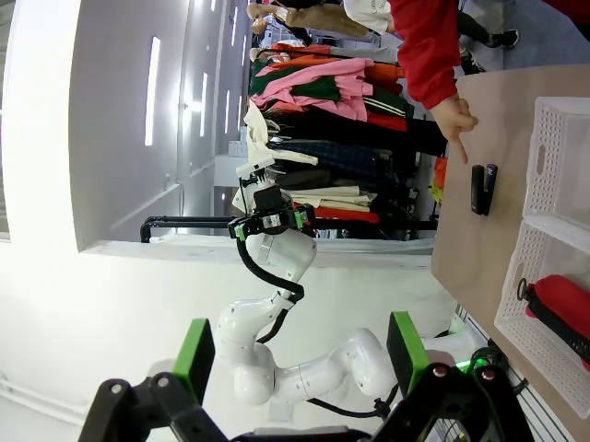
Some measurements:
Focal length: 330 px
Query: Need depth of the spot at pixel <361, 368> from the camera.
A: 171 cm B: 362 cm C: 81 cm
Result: C: 81 cm
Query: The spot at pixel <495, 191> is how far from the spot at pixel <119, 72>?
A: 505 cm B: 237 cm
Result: B: 237 cm
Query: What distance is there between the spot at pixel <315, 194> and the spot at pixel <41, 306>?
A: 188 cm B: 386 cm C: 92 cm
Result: A: 188 cm
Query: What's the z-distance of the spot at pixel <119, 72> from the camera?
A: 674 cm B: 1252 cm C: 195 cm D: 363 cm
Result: C: 195 cm
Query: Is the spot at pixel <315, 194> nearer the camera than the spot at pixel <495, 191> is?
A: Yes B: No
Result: B: No
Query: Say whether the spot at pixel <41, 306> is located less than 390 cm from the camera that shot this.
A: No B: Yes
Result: B: Yes
